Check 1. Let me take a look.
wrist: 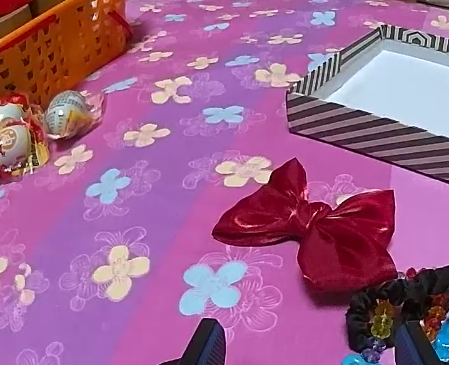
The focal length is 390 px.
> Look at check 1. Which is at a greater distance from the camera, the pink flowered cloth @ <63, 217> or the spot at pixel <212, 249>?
the pink flowered cloth @ <63, 217>
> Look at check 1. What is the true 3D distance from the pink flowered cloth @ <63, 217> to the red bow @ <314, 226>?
192 mm
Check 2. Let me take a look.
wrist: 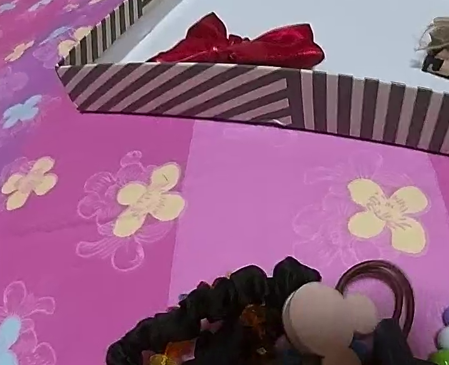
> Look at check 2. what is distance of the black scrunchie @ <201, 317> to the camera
112 mm
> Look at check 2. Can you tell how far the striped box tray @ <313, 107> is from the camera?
171 mm
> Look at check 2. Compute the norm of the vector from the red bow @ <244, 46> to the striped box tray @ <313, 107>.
63 mm
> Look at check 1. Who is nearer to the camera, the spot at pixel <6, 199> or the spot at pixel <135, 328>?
the spot at pixel <135, 328>
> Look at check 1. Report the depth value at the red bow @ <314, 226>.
202 mm
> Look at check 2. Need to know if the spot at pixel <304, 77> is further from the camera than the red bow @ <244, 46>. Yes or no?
no
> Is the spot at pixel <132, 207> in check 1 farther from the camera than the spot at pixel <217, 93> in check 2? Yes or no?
yes
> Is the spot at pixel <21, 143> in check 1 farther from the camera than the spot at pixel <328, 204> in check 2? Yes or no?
yes
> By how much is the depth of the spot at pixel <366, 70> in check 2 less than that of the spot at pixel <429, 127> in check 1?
84 mm
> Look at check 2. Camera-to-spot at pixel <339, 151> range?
175 mm
